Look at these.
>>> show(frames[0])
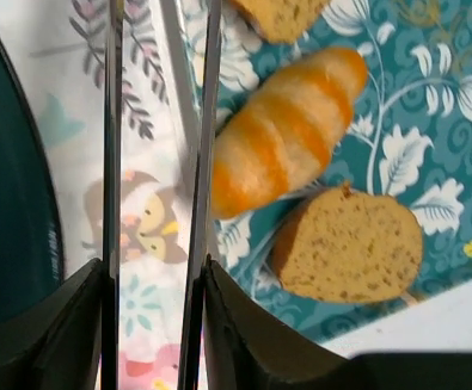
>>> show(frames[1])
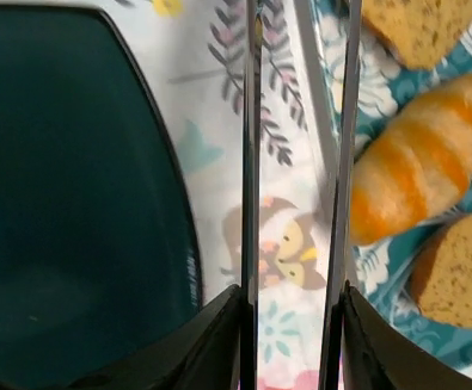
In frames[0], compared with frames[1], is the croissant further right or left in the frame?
left
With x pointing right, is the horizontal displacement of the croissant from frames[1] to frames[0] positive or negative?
negative
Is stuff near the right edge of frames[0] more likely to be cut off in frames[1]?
yes
